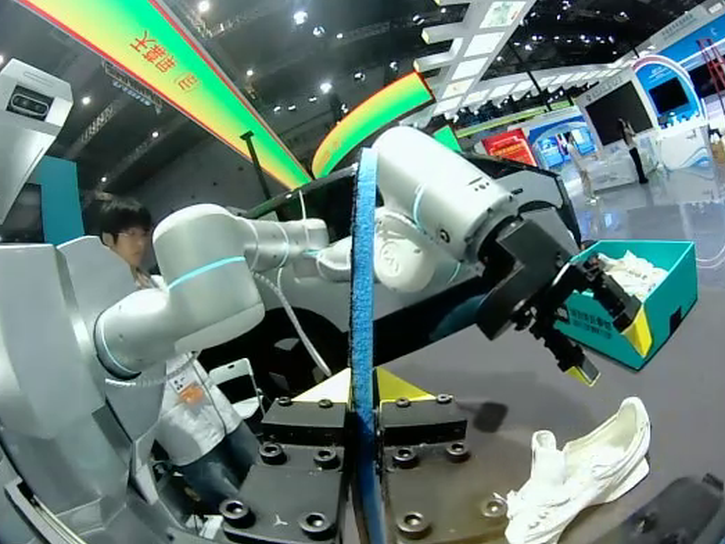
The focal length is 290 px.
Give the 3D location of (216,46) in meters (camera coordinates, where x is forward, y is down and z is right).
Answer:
(3.660, -4.060, -2.640)

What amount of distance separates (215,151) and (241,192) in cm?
124.6

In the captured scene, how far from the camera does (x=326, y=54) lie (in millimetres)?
4988

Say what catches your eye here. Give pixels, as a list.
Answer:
- shoe (578, 478)

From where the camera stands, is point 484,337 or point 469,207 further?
point 484,337

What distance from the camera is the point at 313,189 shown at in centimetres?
266.3

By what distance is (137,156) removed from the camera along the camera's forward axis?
4.757 m

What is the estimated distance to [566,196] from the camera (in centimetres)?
255.7

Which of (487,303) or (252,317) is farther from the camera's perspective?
(252,317)

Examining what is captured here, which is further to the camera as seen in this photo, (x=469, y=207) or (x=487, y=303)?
(x=469, y=207)

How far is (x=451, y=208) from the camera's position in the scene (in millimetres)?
284

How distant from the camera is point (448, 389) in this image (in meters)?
0.675

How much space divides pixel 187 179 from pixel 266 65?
3.236 m

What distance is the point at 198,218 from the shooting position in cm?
33.8

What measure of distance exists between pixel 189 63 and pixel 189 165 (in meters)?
2.885

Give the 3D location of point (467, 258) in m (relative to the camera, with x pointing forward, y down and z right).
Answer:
(0.289, -0.013, 0.108)

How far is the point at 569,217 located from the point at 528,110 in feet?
21.451

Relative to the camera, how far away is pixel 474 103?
6976mm
